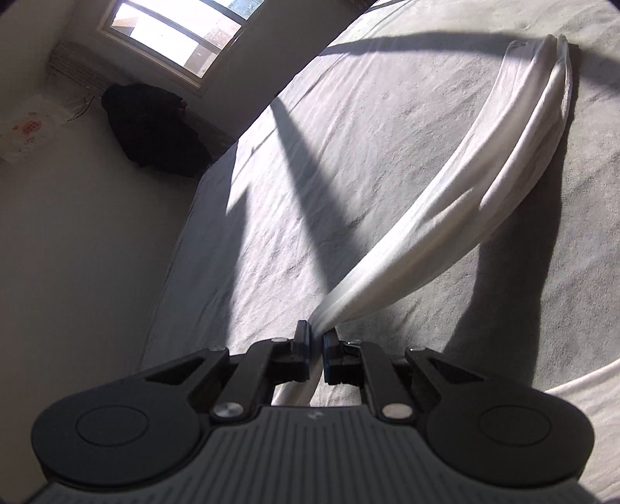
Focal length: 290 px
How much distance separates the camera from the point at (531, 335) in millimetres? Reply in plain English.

The point at (531, 335) sits 133 millimeters from the camera.

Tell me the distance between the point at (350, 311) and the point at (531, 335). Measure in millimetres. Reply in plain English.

The distance of the point at (350, 311) from the point at (531, 335) is about 115 millimeters.

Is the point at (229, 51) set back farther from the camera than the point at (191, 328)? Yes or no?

Yes.

